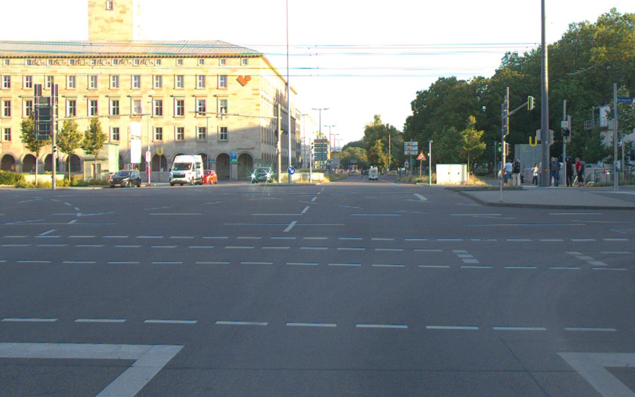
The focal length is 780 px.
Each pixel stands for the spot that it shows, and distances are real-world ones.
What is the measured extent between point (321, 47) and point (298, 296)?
27362 mm

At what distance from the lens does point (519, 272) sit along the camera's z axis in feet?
37.7

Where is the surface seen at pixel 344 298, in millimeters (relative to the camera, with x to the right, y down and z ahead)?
(322, 1127, 9263)

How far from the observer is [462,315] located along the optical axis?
832 centimetres

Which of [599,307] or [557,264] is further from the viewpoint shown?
[557,264]

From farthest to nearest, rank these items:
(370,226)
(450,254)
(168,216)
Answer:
(168,216) > (370,226) > (450,254)

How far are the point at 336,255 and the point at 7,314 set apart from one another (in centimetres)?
627

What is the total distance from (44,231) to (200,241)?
4.60 metres

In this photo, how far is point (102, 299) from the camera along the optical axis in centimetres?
912

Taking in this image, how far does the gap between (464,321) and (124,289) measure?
436 centimetres

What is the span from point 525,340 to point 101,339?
3.82 m

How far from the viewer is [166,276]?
1098 centimetres

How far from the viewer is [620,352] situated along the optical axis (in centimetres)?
661

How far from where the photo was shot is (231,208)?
2573cm

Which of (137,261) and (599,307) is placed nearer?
(599,307)

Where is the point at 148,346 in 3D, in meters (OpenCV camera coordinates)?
(-1.45, 1.21, 6.87)

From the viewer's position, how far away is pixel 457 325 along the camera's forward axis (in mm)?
7720

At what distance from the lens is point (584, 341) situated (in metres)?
7.07

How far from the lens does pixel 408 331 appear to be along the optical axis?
7527 millimetres

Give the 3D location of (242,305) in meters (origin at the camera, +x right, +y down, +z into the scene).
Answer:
(-0.84, 1.14, 8.89)

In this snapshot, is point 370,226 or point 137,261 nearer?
point 137,261

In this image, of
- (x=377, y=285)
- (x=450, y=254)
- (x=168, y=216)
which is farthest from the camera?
(x=168, y=216)

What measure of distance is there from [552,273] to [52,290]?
6915mm
